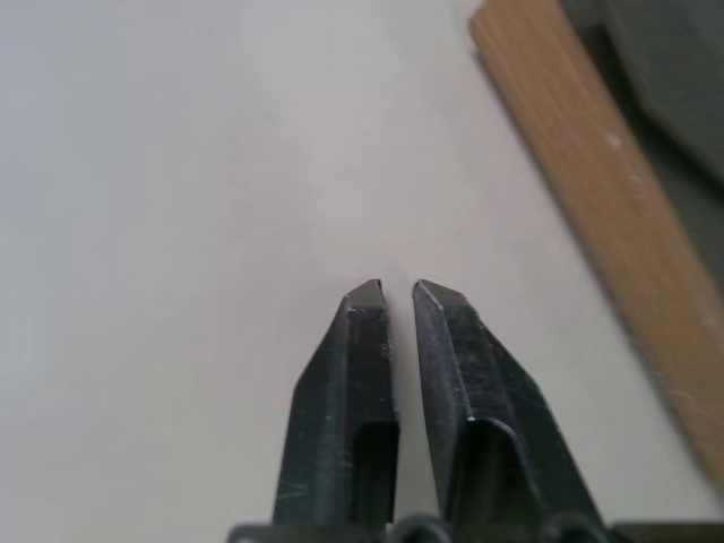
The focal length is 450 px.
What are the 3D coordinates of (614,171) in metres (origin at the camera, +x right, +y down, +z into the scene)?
(0.063, -0.025, 0.110)

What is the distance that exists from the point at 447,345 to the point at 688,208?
7.8 cm

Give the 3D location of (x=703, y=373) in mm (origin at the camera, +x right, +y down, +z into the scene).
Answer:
(80, 24, 104)

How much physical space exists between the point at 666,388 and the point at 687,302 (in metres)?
0.022

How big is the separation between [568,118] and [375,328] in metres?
0.084

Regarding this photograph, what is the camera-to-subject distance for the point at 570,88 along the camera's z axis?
0.117m

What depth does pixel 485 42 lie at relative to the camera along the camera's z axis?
0.132 m

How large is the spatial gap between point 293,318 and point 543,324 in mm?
62

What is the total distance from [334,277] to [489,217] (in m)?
0.045

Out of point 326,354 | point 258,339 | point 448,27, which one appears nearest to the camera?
point 326,354

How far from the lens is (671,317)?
4.22 inches

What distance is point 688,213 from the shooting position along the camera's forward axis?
10.5cm

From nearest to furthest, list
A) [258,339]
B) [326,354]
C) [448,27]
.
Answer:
[326,354] → [258,339] → [448,27]

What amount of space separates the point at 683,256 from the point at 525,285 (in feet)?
0.119

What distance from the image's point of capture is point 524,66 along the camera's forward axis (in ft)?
0.404

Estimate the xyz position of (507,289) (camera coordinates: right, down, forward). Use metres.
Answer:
(0.037, 0.004, 0.114)

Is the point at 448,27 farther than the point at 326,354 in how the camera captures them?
Yes

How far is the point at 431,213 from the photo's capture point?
116mm

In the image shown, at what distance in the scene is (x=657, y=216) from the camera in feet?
0.344

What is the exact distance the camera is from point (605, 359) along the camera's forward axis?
0.111 metres

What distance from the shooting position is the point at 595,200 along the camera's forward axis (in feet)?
0.368

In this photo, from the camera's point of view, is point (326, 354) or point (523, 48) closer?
point (326, 354)
